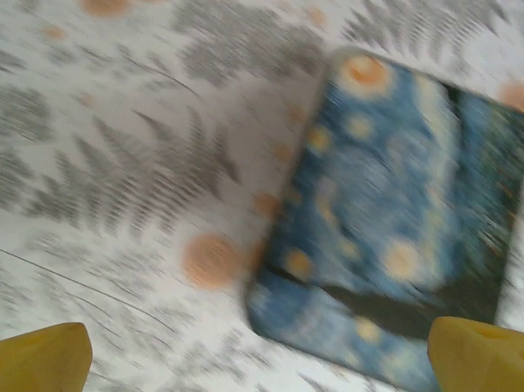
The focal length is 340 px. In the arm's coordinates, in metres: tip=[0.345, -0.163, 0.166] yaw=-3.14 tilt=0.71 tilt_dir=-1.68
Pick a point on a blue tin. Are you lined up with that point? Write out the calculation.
Blue tin: at (400, 227)
Spot straight below the gripper: (244, 319)
Gap right in the picture: about 0.083 m
Gap up in the picture: about 0.045 m
Picture right, in the arm's axes = (cos(yaw), sin(yaw)) = (cos(-3.14), sin(-3.14)) = (-1.000, -0.002)
Picture up, in the arm's axes = (-sin(yaw), cos(yaw)) = (0.002, -1.000)
Move = gap right * picture right + gap up * picture up = 0.083 * (-1.000, -0.002) + 0.045 * (0.002, -1.000) = (-0.083, -0.045) m
Goal = tip + move = (0.345, -0.163) + (-0.083, -0.045) = (0.262, -0.208) m
Distance to move = sqrt((-0.083)^2 + (-0.045)^2) = 0.094 m
Lined up (within 0.02 m)? 0.094 >= 0.02, so no
